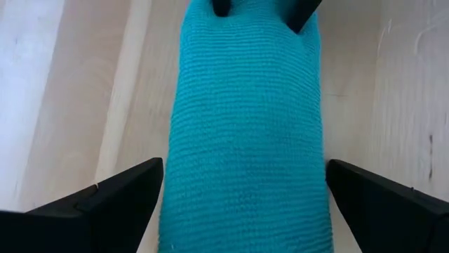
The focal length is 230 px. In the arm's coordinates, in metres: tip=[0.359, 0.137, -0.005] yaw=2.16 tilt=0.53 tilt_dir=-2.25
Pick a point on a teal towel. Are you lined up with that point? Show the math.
Teal towel: at (245, 204)
Where the gripper would land: (247, 168)
Error right in the image ≈ 0.002 m
Error up in the image ≈ -0.013 m
Image right, in the arm's axes = (cos(yaw), sin(yaw)) = (cos(2.16), sin(2.16)) = (-0.556, 0.831)
Image up, in the arm's axes = (-sin(yaw), cos(yaw)) = (-0.831, -0.556)
Move = error right * image right + error up * image up = 0.002 * (-0.556, 0.831) + (-0.013) * (-0.831, -0.556) = (0.010, 0.009) m
Target = tip + move = (0.359, 0.137) + (0.010, 0.009) = (0.369, 0.146) m
Distance to move = sqrt(0.010^2 + 0.009^2) = 0.013 m
Lined up (within 0.02 m)? 0.013 < 0.02, so yes
